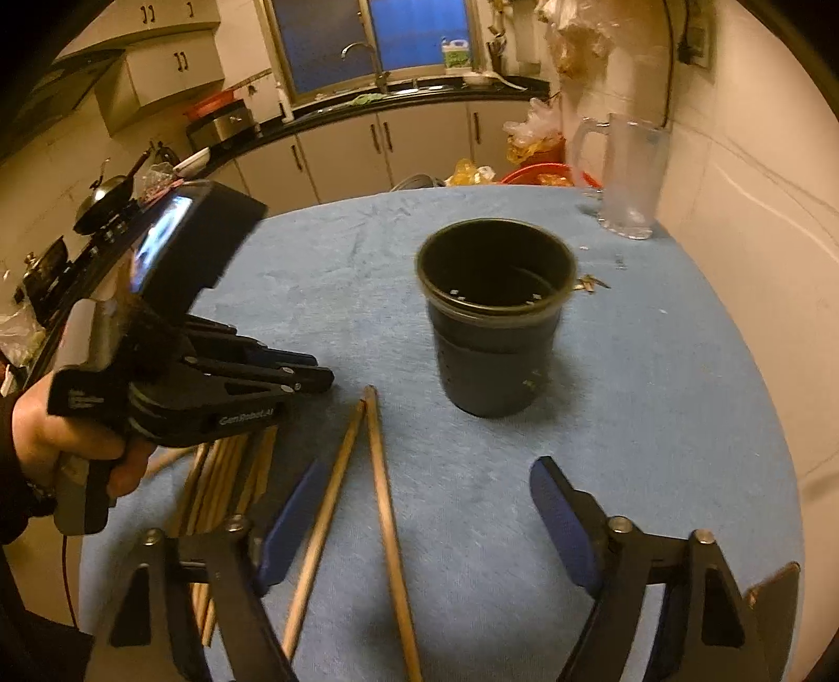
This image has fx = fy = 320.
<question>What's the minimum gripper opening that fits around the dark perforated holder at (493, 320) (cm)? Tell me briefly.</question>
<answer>My estimate is 6.5 centimetres.</answer>
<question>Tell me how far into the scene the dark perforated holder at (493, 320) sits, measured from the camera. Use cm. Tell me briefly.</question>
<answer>Estimated at 12.9 centimetres.</answer>
